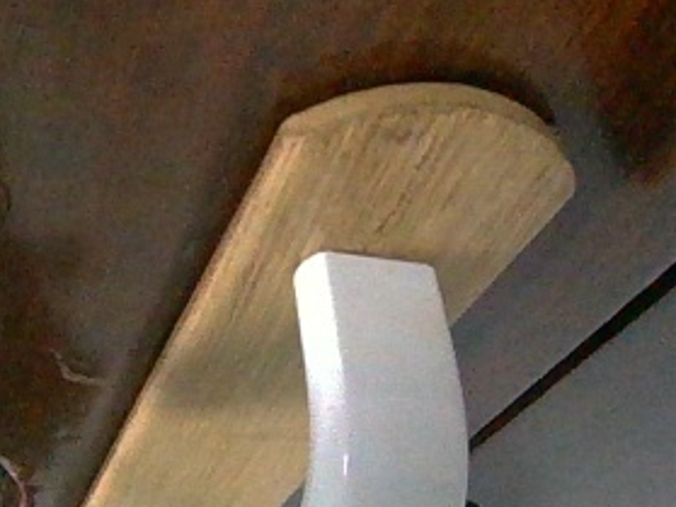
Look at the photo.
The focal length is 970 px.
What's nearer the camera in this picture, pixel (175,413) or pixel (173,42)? Pixel (173,42)
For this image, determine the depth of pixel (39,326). 10.4 centimeters
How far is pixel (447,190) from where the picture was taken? 8.8 centimeters
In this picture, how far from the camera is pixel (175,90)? 7.8 centimeters
